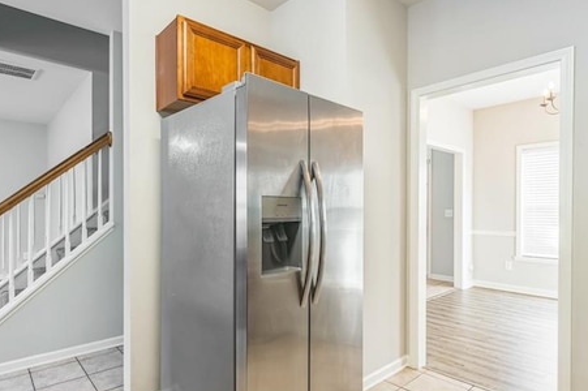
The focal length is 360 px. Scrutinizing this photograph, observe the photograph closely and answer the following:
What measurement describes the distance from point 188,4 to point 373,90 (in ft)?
4.68

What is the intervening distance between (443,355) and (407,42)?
266 cm

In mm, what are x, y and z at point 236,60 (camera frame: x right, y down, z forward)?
(-387, -881, 2458)

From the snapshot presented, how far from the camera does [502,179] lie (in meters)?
6.00

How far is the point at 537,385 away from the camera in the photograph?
2.62 m

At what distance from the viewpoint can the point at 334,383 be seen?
1.96 meters

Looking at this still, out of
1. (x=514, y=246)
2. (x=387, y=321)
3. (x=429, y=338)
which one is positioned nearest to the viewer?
(x=387, y=321)

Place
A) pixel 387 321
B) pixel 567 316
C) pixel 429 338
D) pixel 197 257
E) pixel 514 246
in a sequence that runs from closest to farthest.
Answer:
pixel 197 257 < pixel 567 316 < pixel 387 321 < pixel 429 338 < pixel 514 246

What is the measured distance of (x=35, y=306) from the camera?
2777 millimetres

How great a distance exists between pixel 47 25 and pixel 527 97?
244 inches

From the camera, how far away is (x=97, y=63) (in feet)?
12.6

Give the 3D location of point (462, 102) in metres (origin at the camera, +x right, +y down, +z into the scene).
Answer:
(2.57, -1.41, 5.87)

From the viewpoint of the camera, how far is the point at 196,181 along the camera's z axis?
6.28 feet

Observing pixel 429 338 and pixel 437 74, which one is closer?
pixel 437 74

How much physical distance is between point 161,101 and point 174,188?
24.0 inches

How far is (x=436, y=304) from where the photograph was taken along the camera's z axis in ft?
16.3

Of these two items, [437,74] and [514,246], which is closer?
[437,74]

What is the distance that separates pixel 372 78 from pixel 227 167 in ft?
4.99

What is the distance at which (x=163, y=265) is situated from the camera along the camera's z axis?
7.16 feet

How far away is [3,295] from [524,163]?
270 inches

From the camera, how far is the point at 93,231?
11.5ft

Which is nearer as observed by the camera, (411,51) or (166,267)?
(166,267)

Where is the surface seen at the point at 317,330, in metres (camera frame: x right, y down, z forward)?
(0.12, 0.72, 1.88)
